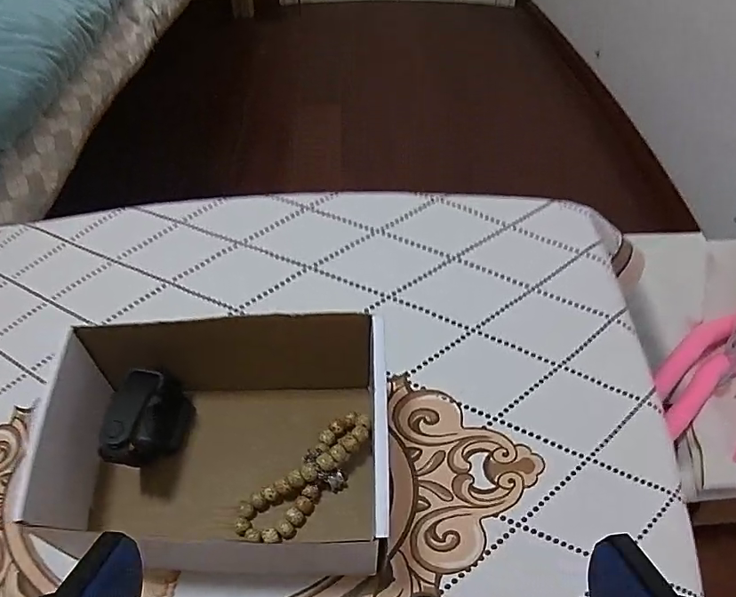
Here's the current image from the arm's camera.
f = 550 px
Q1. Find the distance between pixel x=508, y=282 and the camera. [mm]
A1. 395 mm from the camera.

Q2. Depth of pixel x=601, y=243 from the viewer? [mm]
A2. Close to 428 mm.

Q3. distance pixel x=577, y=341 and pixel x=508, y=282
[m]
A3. Looks like 0.067 m.

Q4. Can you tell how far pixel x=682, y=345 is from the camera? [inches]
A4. That's 25.1 in.

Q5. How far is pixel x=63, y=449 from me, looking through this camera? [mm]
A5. Roughly 258 mm from the viewpoint.

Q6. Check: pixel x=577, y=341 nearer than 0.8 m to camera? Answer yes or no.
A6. yes

